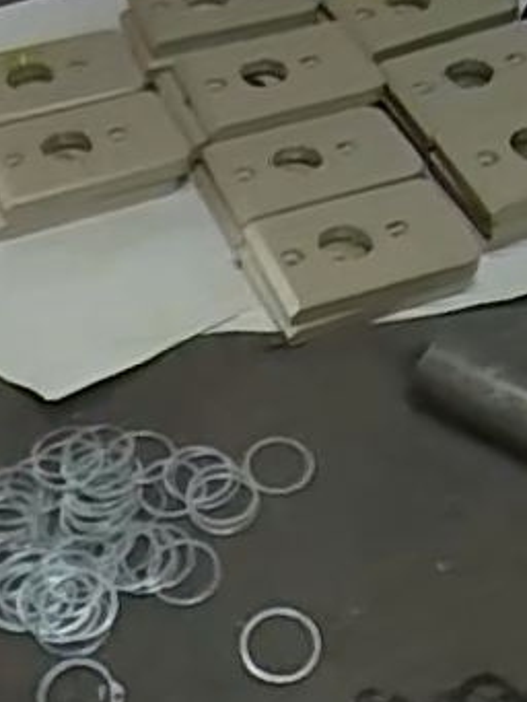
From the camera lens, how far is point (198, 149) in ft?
1.575

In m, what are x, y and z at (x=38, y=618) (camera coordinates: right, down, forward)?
(-0.067, 0.079, 0.356)

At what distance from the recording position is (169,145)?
481 millimetres

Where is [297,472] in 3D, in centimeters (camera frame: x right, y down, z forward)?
(1.1, 4.0, 39.1)

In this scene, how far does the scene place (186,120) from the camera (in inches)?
19.13

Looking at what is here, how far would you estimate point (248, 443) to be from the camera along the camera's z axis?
400 mm

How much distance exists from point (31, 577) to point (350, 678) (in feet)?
0.334

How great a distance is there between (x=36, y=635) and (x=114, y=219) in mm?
181

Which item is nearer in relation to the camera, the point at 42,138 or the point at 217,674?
the point at 217,674

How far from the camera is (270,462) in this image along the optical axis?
0.397 m

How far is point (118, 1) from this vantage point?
0.551m

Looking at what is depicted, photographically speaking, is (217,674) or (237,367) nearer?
(217,674)

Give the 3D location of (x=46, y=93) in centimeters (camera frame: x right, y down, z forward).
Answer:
(-9.1, -10.8, 50.7)

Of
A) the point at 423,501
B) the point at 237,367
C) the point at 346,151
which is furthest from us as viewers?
the point at 346,151

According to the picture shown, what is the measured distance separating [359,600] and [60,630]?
89mm

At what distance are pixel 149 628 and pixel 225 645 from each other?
2.4cm

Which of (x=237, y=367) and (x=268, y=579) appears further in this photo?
(x=237, y=367)

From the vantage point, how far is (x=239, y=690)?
0.339 metres

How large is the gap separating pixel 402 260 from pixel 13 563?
0.174 meters

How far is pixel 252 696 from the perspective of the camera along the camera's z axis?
1.108 ft

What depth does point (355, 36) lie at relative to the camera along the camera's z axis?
506 mm

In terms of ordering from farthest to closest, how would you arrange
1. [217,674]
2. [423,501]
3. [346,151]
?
[346,151] → [423,501] → [217,674]

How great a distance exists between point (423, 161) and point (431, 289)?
0.196 feet
